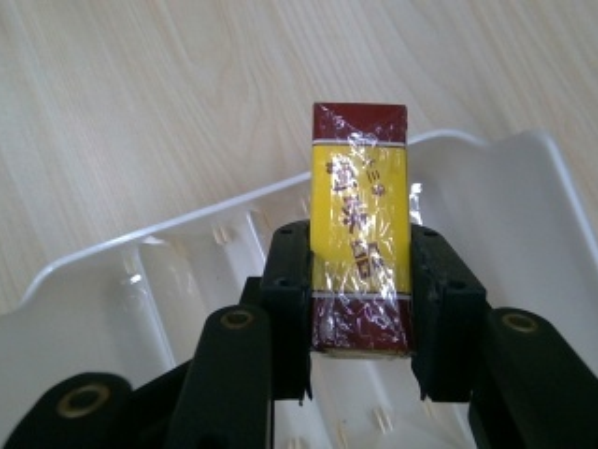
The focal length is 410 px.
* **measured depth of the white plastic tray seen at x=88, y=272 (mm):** 206
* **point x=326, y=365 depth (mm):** 228
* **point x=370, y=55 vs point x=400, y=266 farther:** point x=370, y=55
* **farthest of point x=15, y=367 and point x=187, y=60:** point x=187, y=60
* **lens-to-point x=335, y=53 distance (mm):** 245
